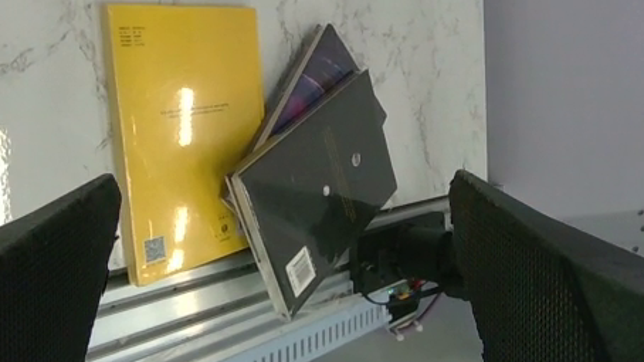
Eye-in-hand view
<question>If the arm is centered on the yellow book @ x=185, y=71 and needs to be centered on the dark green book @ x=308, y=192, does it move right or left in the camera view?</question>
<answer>right</answer>
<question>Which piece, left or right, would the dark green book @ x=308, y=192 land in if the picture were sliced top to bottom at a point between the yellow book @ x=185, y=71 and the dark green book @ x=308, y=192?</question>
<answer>right</answer>
